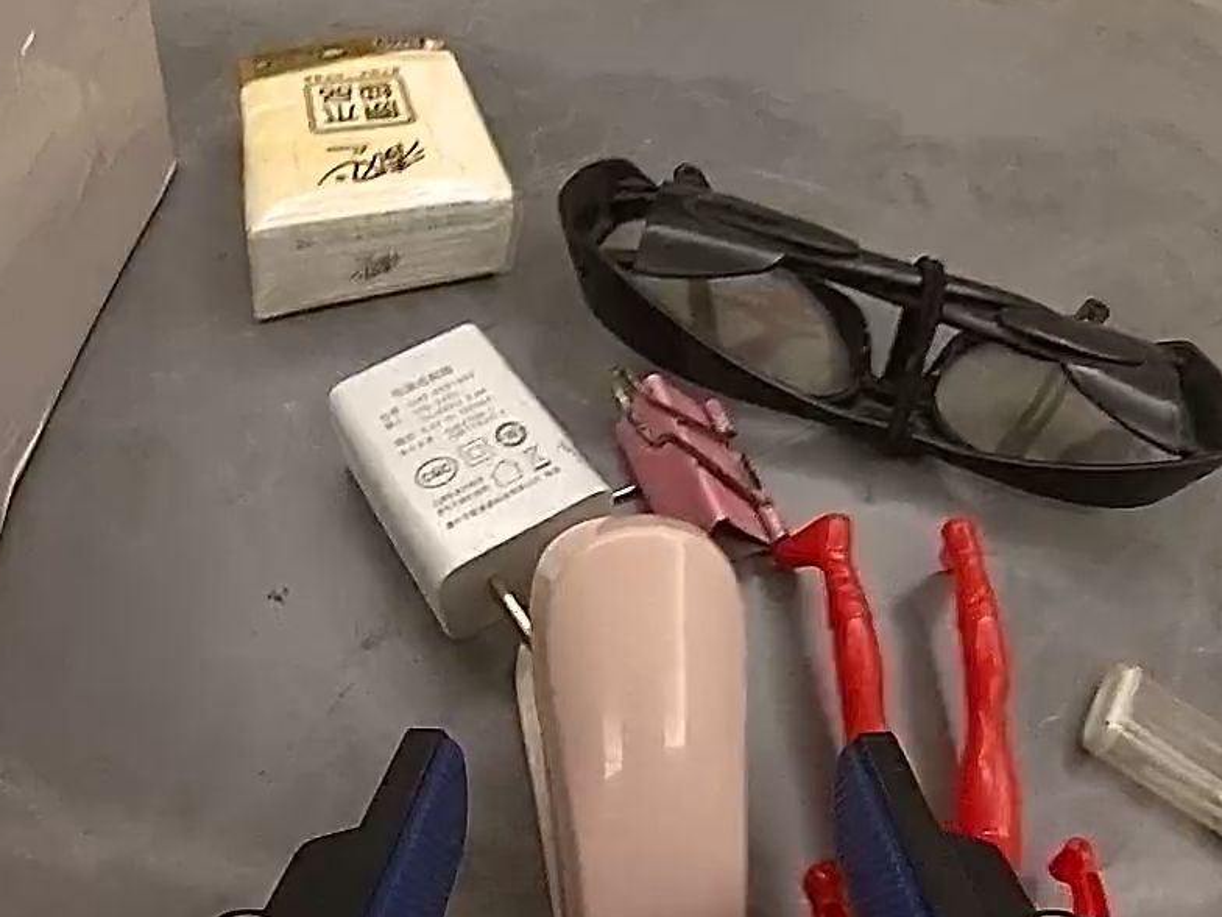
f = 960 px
Q: If the two objects were actually the same size, which would look smaller in the image, the pink stapler or the pink clip? Format: JSON
A: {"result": "the pink clip"}
Q: Would a stick that only spans the distance from the camera to the tissue pack be long enough to touch the pink stapler from the camera? Format: JSON
A: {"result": "yes"}
Q: Moving the center of a region of interest from the pink stapler over to the white charger, is the horizontal move to the right or left? Format: JSON
A: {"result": "left"}
Q: In the camera's image, would moving the pink stapler straight to the left head it toward the tissue pack? Format: JSON
A: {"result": "yes"}
Q: If the pink clip is going to bump into the tissue pack by moving sideways, it has to move which way in the picture, right or left? Format: JSON
A: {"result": "left"}
Q: To list the white charger after the pink clip when naming things across the image from one edge to the other, which edge, left or right, do you begin at? Format: JSON
A: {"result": "right"}
